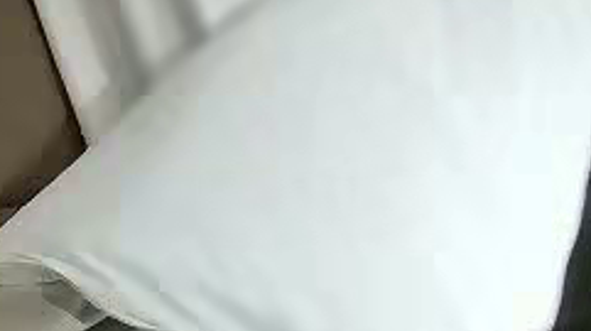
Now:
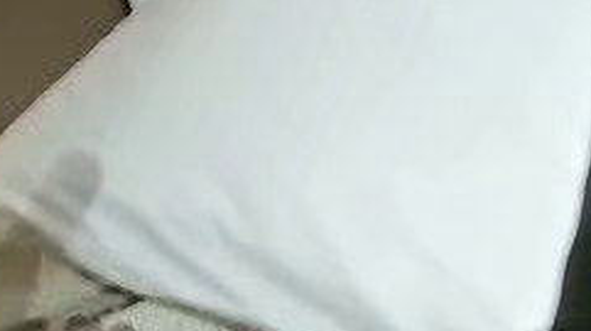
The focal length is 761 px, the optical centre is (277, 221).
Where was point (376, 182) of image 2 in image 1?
[306, 249]
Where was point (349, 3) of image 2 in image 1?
[280, 124]
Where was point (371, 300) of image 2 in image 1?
[305, 330]
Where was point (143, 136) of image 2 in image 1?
[147, 212]
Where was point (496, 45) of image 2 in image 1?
[374, 158]
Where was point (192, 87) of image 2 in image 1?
[180, 178]
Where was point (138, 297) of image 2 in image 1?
out of view
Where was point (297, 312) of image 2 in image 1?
out of view
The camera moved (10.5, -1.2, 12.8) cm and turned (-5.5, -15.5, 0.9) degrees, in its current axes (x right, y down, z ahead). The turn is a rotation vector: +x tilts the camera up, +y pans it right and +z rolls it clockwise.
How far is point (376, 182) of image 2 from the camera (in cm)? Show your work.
In image 1: (306, 249)
Lens distortion: small
Corrected for the turn = (306, 249) rotated by (5.5, 15.5, -0.9) degrees = (520, 173)
Shift in x = 520 − 376 = 144 px
Pixels from centre = 520 − 277 = 243 px
Depth = (focal length × move right − pixels from centre × move ahead) ÷ shift = (761 × 10.5 − 243 × 12.8) ÷ 144 = (7990.5 − 3110.4) ÷ 144 = 4880.1 ÷ 144 = 33.9 cm
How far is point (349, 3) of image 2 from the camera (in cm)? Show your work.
In image 1: (280, 124)
Lens distortion: small
Corrected for the turn = (280, 124) rotated by (5.5, 15.5, -0.9) degrees = (491, 41)
Shift in x = 491 − 349 = 142 px
Pixels from centre = 491 − 277 = 214 px
Depth = (focal length × move right − pixels from centre × move ahead) ÷ shift = (761 × 10.5 − 214 × 12.8) ÷ 142 = (7990.5 − 2739.2) ÷ 142 = 5251.3 ÷ 142 = 37.0 cm
